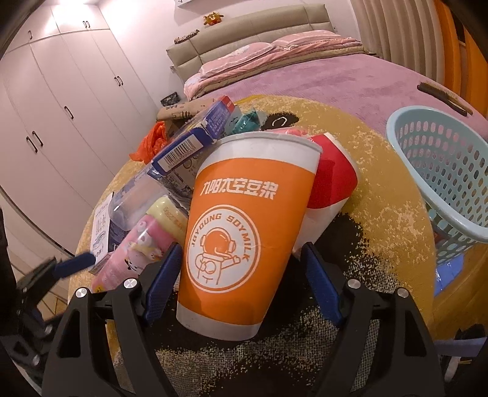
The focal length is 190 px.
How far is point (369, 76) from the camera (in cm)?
72.1
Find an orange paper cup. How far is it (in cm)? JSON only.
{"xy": [253, 186], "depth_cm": 9.7}
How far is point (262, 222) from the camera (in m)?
0.093
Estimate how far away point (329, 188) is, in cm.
12.0
